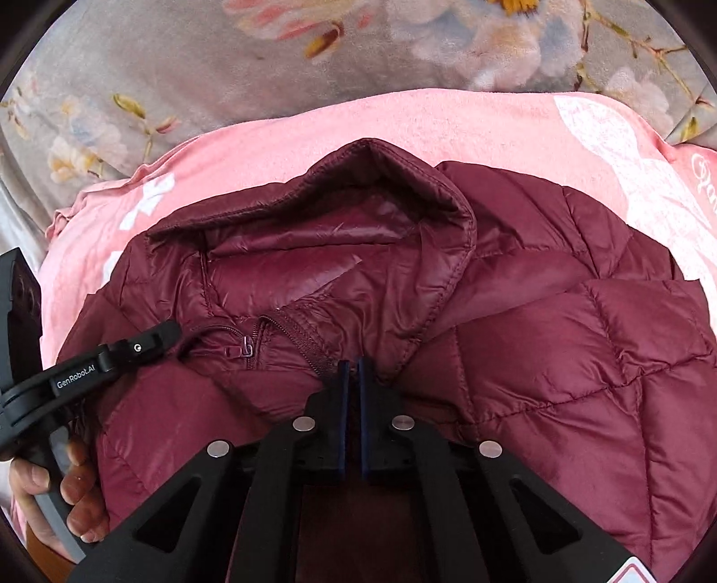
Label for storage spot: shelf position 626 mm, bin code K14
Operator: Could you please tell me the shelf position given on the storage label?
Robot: 626 mm
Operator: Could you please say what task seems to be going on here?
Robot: Handling or folding a garment
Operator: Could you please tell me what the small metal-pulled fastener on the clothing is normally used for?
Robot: It is a zipper, used for opening and closing a garment.
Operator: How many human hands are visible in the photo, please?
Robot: One hand
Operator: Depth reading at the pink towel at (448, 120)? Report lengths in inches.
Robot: Roughly 7.5 in.
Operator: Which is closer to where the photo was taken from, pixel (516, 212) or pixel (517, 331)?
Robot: Pixel (517, 331).
